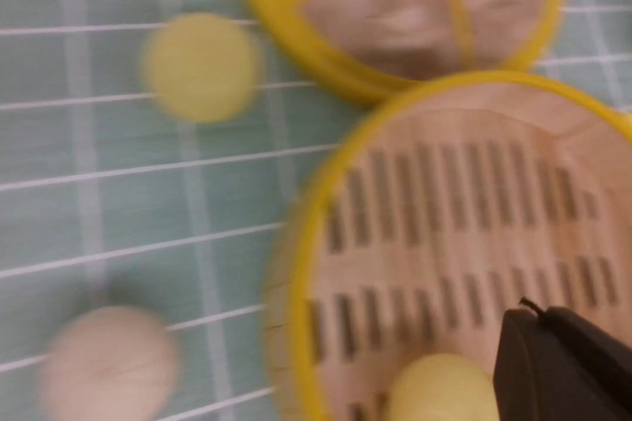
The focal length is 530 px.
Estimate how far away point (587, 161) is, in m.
0.280
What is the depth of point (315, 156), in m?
0.292
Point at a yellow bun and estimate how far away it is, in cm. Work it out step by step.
Location: (202, 56)
Opposite edges: (157, 98), (250, 37)
Size in pixels = √((250 − 157)² + (98 − 37)²) = 111 px
Actual size ≈ 5.6 cm
Distance from the camera = focal length × actual size ÷ size in pixels = 530 × 5.6 ÷ 111 = 26.7 cm
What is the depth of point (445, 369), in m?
0.226
